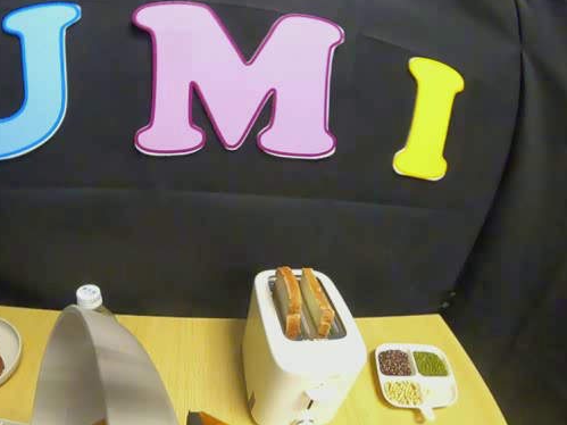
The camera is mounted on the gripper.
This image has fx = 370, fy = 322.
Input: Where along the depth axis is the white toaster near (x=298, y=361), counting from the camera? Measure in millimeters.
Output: 373
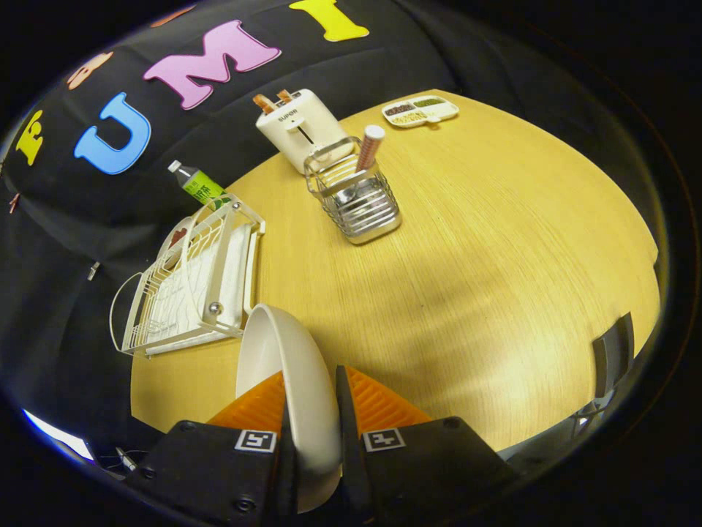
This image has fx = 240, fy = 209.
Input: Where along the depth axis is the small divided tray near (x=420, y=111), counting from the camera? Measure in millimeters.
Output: 369
